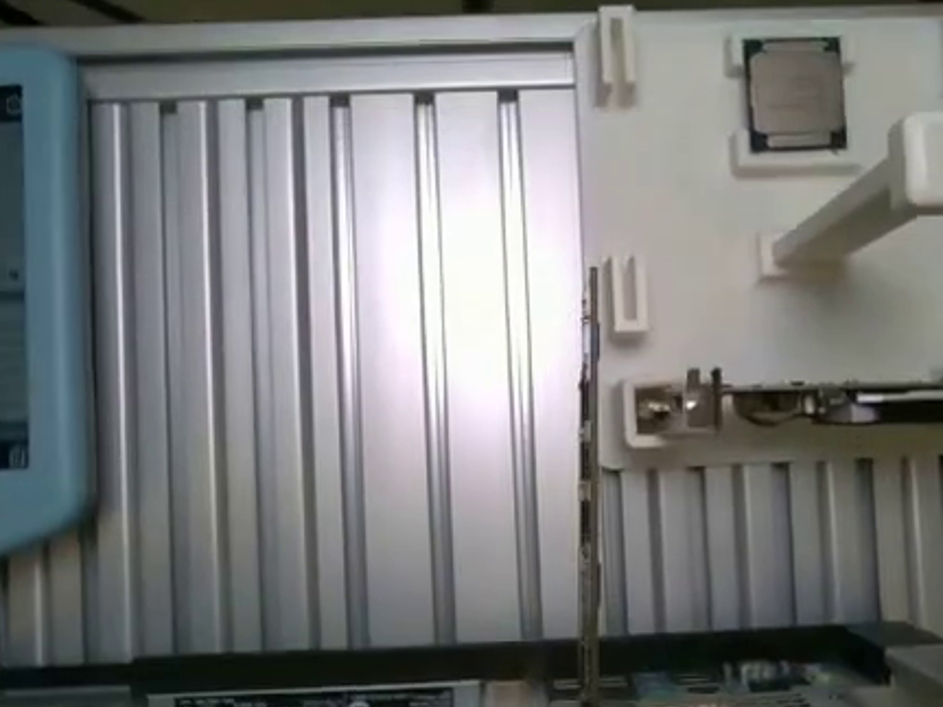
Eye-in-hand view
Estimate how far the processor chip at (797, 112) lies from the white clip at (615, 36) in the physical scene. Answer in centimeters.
9.0 centimeters
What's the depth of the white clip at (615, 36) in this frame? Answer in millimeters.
393 millimeters
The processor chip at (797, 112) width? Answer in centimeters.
4.3 centimeters
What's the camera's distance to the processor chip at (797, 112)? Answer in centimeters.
38.9 centimeters
